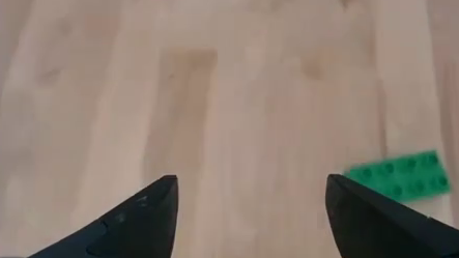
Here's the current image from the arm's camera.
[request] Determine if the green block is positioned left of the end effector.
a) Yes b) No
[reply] b) No
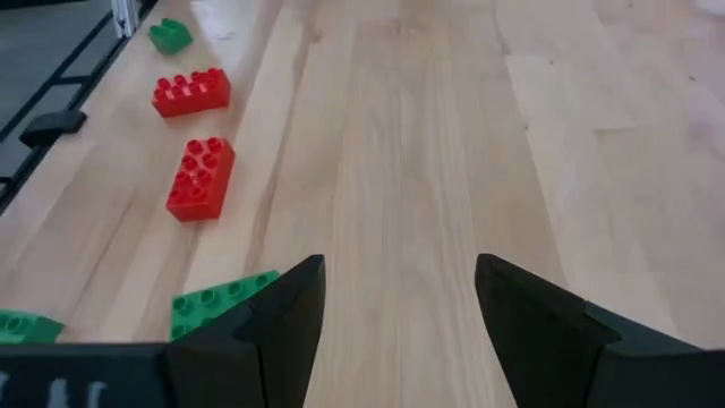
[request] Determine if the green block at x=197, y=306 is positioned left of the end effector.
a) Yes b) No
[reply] a) Yes
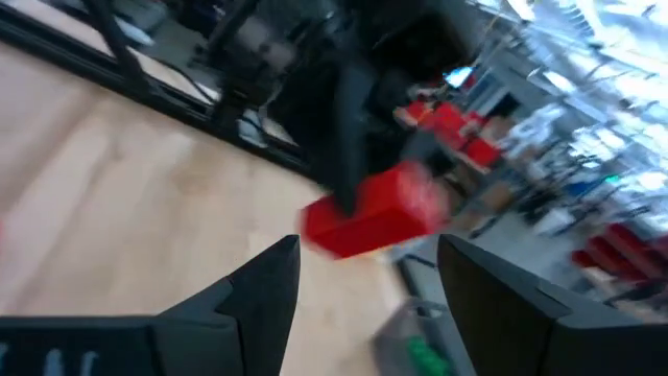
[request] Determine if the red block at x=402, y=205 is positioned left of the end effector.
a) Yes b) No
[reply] b) No
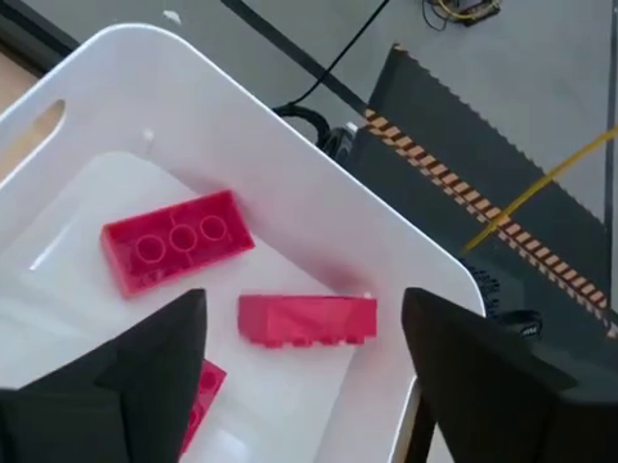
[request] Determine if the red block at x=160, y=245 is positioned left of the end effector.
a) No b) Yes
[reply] b) Yes
